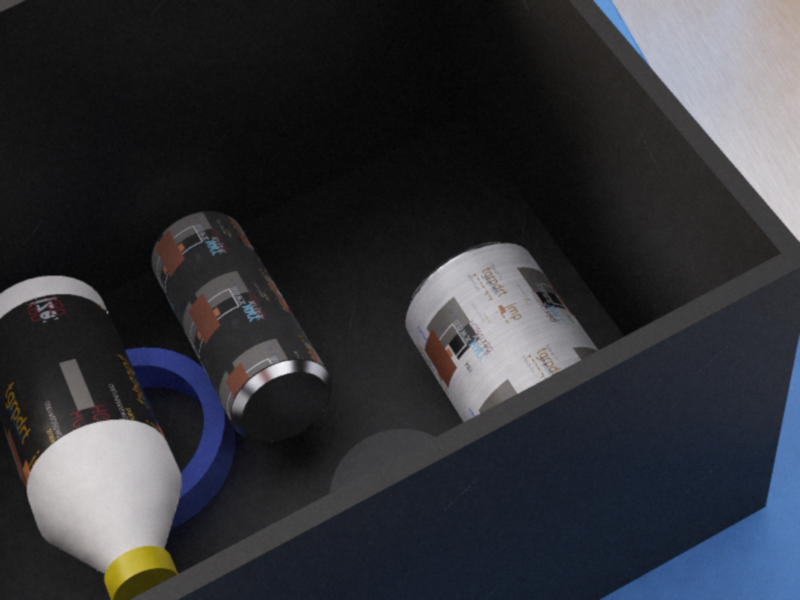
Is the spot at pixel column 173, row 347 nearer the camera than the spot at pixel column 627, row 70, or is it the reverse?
spot at pixel column 627, row 70

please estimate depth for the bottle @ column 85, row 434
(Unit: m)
0.64

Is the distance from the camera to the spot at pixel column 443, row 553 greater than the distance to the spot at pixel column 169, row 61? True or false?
False.

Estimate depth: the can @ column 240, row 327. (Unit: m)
0.71

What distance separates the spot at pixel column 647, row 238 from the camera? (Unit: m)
0.64

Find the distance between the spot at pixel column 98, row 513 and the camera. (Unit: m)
0.62

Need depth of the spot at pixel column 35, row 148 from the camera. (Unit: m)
0.70

